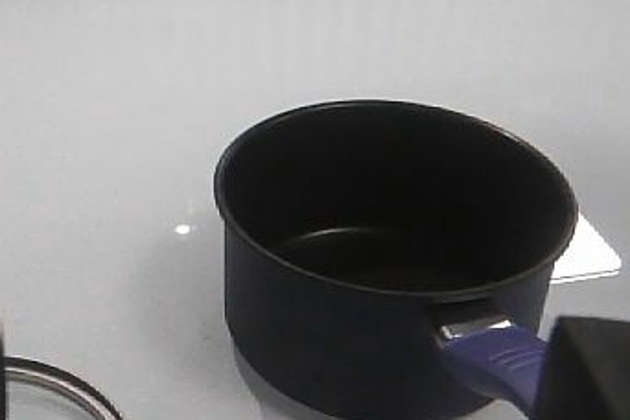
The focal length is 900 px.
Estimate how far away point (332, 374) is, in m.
0.40
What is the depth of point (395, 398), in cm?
39.6
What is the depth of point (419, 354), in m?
0.38
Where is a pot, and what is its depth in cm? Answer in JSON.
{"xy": [398, 233], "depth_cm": 51.9}
